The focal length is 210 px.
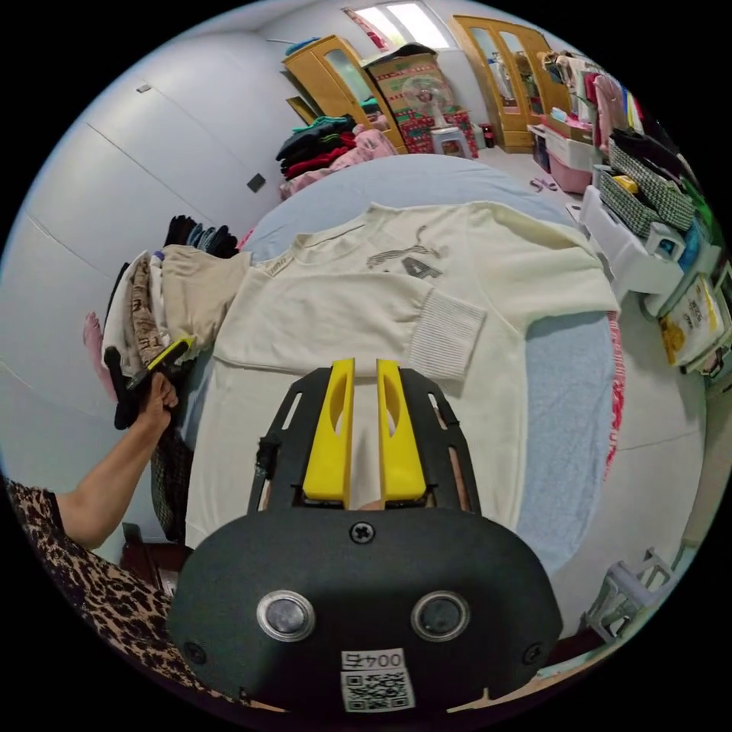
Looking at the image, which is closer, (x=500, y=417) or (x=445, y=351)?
(x=500, y=417)

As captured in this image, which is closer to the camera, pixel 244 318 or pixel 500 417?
pixel 500 417

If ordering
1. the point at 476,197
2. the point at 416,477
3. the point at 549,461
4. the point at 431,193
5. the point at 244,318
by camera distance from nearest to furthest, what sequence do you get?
the point at 416,477, the point at 549,461, the point at 476,197, the point at 431,193, the point at 244,318

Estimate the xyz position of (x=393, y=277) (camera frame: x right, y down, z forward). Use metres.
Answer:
(0.038, -0.132, 0.281)

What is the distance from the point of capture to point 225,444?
1.127ft

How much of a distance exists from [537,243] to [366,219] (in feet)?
1.037

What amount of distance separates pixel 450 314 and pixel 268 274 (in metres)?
0.454

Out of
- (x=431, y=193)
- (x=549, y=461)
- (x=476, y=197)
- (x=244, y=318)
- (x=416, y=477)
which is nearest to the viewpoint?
(x=416, y=477)

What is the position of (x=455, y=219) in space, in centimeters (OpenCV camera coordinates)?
(14.3, -24.3, 27.3)

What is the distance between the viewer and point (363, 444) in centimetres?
22.7

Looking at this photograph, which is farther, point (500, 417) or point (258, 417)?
point (258, 417)

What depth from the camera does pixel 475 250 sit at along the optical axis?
240 mm

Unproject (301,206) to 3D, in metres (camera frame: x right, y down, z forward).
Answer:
(-0.221, -0.566, 0.584)

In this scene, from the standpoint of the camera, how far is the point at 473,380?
0.626 ft

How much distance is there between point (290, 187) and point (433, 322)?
5.146ft

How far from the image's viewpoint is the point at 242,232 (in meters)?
1.057

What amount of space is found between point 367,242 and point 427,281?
160 mm

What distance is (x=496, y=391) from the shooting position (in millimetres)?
182

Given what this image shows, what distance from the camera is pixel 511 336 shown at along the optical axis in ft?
0.608

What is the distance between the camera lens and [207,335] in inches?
19.27

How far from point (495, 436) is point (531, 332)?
117mm

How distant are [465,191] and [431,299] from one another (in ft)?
0.921

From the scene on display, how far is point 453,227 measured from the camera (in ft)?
0.884
